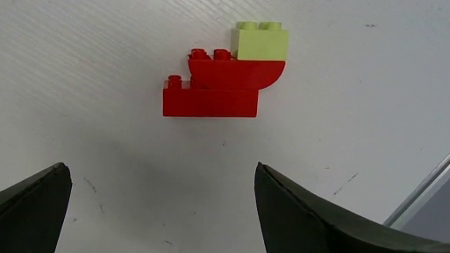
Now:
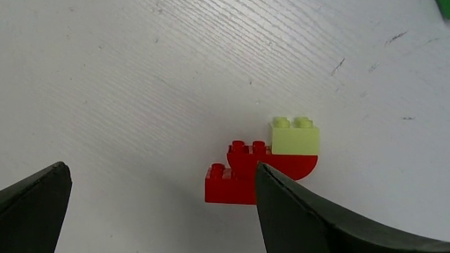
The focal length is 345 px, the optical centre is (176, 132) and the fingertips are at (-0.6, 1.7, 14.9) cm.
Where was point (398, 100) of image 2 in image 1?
[364, 6]
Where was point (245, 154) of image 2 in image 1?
[206, 61]
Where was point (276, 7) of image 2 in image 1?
out of view
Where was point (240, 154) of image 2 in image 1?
[201, 62]
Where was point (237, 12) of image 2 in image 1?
out of view
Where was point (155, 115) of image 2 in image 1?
[102, 19]
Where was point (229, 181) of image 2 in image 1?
[190, 92]
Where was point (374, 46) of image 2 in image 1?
out of view
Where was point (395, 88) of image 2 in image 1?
out of view
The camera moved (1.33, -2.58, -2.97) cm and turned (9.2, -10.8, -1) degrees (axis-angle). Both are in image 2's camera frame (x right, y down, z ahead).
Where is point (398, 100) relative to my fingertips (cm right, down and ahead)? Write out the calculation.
In image 1: (364, 6)
Lens distortion: small
With the camera's turn undone = (364, 6) rotated by (-9.2, 10.8, 1) degrees = (449, 58)
Parallax in x = 449 − 398 = 51 px
Pixels from centre = 449 − 176 = 273 px
Depth = (focal length × move right − pixels from centre × move ahead) ÷ parallax = (345 × 1.33 − 273 × (-2.97)) ÷ 51 = (458.85 − (-810.81)) ÷ 51 = 1269.66 ÷ 51 = 24.9 cm
Right of the camera ≈ 16.2 cm
Down from the camera ≈ -2.3 cm
Offset = (right, down, depth) − fingertips = (16.2, -2.3, 24.9) − (-0.6, 1.7, 14.9) = (16.8, -4.0, 10.0) cm
If I closed now, would that point be between the fingertips? no
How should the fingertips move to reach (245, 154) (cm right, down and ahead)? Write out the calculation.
In image 1: (206, 61)
Lens distortion: small
With the camera's turn undone = (206, 61) rotated by (-9.2, 10.8, 1) degrees = (273, 117)
Parallax in y = 117 − 154 = -37 px
Pixels from centre = 117 − 132 = -15 px
Depth = (focal length × move down − pixels from centre × move ahead) ÷ parallax = (345 × (-2.58) − (-15) × (-2.97)) ÷ (-37) = (-890.1 − 44.55) ÷ (-37) = -934.65 ÷ (-37) = 25.3 cm
Right of the camera = (x − centre x) × depth ÷ focal length = (245 − 176) × 25.3 ÷ 345 = 5.1 cm
Down from the camera = (y − centre y) × depth ÷ focal length = (154 − 132) × 25.3 ÷ 345 = 1.6 cm
Offset = (right, down, depth) − fingertips = (5.1, 1.6, 25.3) − (-0.6, 1.7, 14.9) = (5.7, -0.1, 10.4) cm
If I closed now, would that point be between the fingertips? no
